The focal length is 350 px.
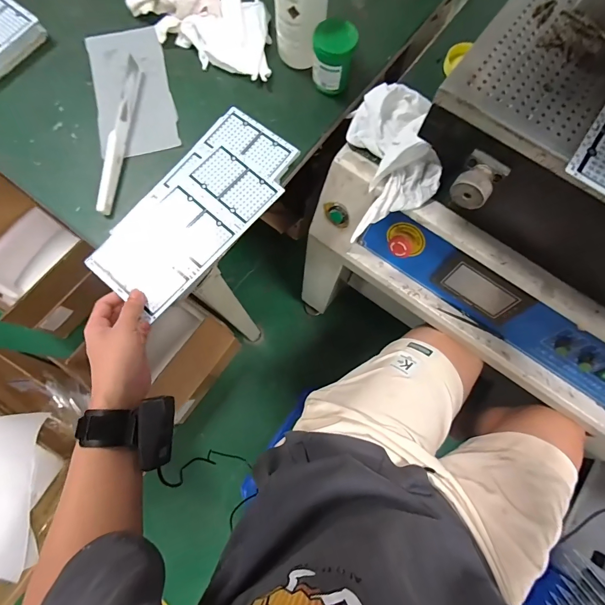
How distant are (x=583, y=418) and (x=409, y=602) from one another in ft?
1.609

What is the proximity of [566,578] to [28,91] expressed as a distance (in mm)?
1158

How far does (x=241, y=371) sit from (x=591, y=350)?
0.896m

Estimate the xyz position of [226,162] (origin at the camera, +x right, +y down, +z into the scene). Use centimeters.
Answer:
(-10.3, -19.0, 47.4)

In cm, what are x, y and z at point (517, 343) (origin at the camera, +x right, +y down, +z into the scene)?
(36.3, 6.9, 58.9)

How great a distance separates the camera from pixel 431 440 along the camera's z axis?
1.836 ft

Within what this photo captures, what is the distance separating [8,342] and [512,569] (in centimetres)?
156.1

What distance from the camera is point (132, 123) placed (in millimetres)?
524

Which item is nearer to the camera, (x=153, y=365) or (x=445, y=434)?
(x=445, y=434)

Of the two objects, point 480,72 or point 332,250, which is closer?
point 480,72

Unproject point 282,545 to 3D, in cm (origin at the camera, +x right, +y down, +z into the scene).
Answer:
(-1.9, 22.7, 32.6)

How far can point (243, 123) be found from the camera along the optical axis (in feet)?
1.603

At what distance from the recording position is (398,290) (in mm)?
617

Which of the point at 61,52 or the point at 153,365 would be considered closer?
the point at 61,52

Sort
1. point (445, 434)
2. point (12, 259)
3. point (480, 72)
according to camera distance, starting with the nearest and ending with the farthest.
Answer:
point (480, 72) → point (445, 434) → point (12, 259)

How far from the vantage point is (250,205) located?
1.509ft

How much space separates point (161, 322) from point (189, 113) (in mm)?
623

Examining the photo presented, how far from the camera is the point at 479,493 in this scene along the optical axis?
516mm

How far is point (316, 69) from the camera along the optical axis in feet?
1.722

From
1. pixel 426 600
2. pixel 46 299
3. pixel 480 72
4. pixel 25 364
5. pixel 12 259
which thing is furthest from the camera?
pixel 12 259

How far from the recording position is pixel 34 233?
1.129 meters

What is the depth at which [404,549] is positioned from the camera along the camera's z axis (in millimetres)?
313

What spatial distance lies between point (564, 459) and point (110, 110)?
89.8 cm
